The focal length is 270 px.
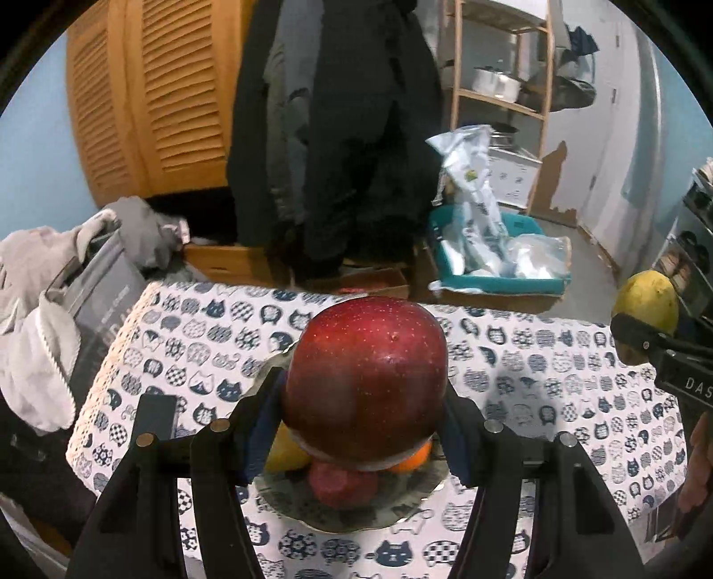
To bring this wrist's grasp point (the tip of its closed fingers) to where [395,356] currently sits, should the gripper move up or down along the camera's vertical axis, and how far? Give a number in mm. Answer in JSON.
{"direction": "up", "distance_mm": 17}

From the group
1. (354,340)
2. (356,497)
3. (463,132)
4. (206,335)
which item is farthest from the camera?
(463,132)

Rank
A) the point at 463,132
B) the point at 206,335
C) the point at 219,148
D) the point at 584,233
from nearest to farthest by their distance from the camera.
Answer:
the point at 206,335
the point at 463,132
the point at 219,148
the point at 584,233

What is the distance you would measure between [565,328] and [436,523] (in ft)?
1.256

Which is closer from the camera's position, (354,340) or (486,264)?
(354,340)

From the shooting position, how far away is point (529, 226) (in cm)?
67.3

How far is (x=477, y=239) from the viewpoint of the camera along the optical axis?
0.563 meters

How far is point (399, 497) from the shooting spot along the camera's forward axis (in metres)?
0.242

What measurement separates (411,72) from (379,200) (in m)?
0.312

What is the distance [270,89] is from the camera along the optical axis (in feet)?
1.286

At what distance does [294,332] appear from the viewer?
395 mm

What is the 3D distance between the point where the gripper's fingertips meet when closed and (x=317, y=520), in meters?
0.222

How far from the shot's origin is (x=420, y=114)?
458mm

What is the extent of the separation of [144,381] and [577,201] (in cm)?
226.9

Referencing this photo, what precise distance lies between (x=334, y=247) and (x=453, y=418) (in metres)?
0.542

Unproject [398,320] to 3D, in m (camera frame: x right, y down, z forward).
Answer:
(0.015, 0.007, 0.094)

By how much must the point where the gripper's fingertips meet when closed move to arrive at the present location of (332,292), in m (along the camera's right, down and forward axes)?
(-0.068, -0.060, 0.701)

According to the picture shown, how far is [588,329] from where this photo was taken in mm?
374

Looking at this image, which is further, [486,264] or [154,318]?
[486,264]

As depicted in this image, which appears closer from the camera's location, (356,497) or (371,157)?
(356,497)

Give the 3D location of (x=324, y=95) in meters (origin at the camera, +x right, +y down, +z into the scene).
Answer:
(-0.054, -0.369, 0.388)

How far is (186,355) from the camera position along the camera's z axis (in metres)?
0.364

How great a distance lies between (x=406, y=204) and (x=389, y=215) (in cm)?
5.0

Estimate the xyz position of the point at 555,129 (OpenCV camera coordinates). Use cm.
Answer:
(118.8, -100.8, 104.0)

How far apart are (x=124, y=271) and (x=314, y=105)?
19.41 inches

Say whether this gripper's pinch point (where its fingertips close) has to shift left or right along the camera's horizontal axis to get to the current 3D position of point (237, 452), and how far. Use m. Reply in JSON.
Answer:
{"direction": "left", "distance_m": 0.033}

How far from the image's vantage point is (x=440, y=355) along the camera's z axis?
90 millimetres
